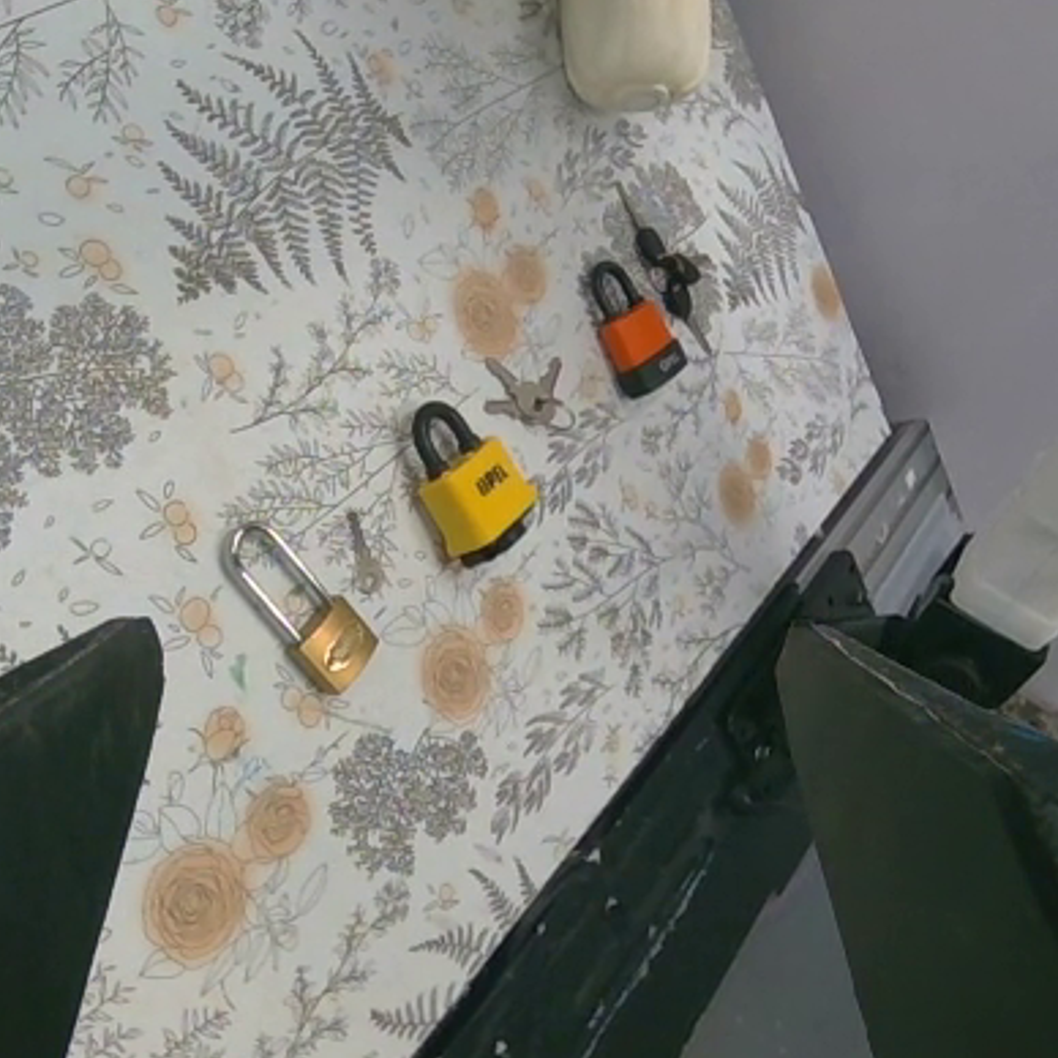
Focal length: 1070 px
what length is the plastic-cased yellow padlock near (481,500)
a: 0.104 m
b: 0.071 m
b
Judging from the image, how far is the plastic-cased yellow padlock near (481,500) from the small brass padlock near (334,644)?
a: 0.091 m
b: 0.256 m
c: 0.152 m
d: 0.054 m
a
